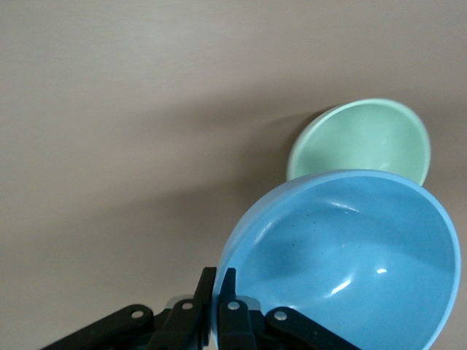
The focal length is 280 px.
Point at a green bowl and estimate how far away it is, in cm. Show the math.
Pixel: (365, 139)
Edges: (297, 138), (429, 143)
Apparent span = √((429 − 297)² + (143 − 138)²) = 132 px
True span ≈ 13.3 cm
Depth = focal length × true span ÷ apparent span = 280 × 13.3 ÷ 132 = 28.2 cm
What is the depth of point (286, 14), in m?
0.260
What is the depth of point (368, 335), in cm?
17.9
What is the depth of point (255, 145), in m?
0.304
